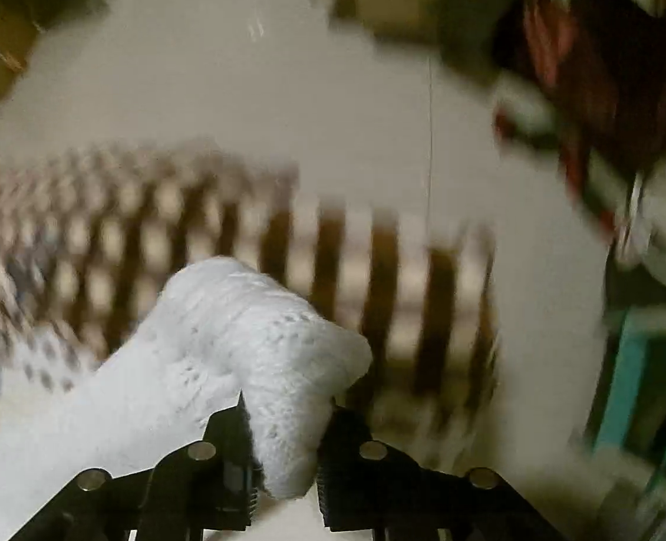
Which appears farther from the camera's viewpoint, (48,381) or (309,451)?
(48,381)

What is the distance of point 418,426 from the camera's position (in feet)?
0.34

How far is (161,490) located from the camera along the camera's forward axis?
56 millimetres

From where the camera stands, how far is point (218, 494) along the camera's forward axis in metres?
0.06

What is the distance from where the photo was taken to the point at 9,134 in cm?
77.1

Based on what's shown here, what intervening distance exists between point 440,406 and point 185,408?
0.08m

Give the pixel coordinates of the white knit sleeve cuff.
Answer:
[266, 340]

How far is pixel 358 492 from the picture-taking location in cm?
6.6

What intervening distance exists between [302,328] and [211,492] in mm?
47

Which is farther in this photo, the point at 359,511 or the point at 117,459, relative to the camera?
the point at 117,459

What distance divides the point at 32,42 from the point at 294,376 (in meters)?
1.76

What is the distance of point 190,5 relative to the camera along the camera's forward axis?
2.385ft

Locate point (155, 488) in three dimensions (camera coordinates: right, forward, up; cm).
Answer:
(-3.4, 5.5, -4.4)

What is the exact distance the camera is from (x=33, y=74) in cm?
81.9

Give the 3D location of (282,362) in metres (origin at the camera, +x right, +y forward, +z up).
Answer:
(-0.013, 0.088, -0.023)

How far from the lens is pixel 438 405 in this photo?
4.08 inches

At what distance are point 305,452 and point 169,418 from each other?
0.05 m

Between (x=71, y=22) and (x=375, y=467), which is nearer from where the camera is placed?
(x=375, y=467)
